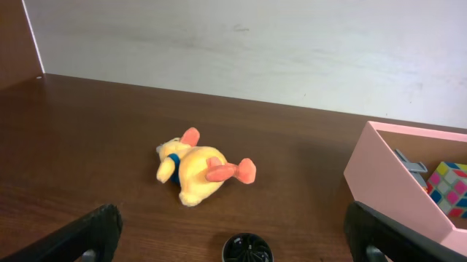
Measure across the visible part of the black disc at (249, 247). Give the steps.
Actual span ≈ 4.7 cm
Edges: (223, 247), (268, 247)
Span in pixels = 268 - 223 = 45 px
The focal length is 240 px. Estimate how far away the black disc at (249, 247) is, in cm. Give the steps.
Depth = focal length × actual span / span in pixels = 240 × 4.7 / 45 = 25.1 cm
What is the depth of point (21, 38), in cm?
57.4
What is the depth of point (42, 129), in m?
0.424
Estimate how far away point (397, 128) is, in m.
0.350
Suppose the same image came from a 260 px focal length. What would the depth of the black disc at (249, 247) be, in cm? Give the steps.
Depth = focal length × actual span / span in pixels = 260 × 4.7 / 45 = 27.2 cm
